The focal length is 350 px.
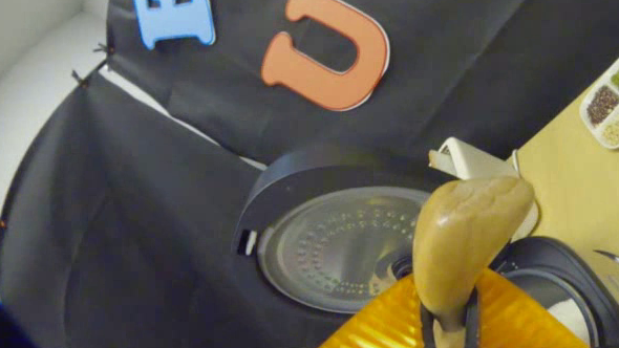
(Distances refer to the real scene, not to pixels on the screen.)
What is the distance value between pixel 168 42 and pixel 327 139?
1.904 feet

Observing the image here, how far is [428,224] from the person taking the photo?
86 mm

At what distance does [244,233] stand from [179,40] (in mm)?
819

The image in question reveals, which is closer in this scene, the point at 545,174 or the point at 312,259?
the point at 312,259

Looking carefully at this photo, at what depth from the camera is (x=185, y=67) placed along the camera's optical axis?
2.921ft

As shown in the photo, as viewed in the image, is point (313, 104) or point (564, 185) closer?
point (564, 185)

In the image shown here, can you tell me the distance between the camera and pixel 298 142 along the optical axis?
905mm

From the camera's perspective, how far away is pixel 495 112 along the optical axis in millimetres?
640

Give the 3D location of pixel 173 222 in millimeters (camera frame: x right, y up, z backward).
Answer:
(-399, -159, -899)

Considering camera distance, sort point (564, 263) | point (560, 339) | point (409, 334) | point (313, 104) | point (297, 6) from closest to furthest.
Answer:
1. point (560, 339)
2. point (409, 334)
3. point (564, 263)
4. point (297, 6)
5. point (313, 104)

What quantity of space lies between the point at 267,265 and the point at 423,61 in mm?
566

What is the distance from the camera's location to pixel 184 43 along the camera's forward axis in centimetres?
84.7

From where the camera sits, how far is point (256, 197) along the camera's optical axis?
233 mm

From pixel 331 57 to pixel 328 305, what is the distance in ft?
1.946

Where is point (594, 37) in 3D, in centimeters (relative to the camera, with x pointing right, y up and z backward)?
(52.9, 30.3, -42.9)

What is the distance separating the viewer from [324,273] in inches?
11.50

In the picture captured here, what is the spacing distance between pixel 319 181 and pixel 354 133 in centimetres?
62.2

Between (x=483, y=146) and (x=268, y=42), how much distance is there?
58.7cm

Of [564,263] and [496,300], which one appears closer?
[496,300]

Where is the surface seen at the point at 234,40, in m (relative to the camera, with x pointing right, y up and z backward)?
(-0.214, 0.360, -0.785)

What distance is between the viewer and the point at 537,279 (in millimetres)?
233

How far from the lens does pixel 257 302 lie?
2.821ft

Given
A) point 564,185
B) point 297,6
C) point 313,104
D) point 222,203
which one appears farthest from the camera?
point 222,203
